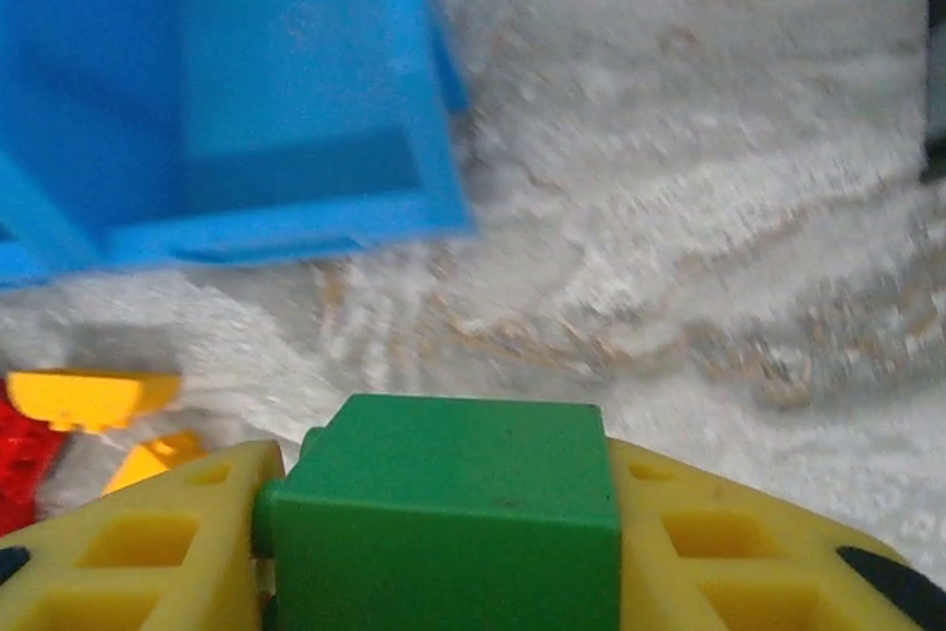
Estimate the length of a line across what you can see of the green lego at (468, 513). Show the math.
True size ≈ 4.0 cm
Endpoints: (254, 513), (618, 513)
Size in the image = 618 - 254 = 364 px
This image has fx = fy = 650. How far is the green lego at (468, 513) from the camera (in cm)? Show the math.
Depth = focal length × true size / size in the image = 650 × 4.0 / 364 = 7.1 cm
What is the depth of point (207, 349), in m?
0.294
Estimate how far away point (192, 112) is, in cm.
30.9
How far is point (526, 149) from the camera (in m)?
0.277
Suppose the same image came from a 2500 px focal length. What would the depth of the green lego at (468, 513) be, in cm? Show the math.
Depth = focal length × true size / size in the image = 2500 × 4.0 / 364 = 27.5 cm
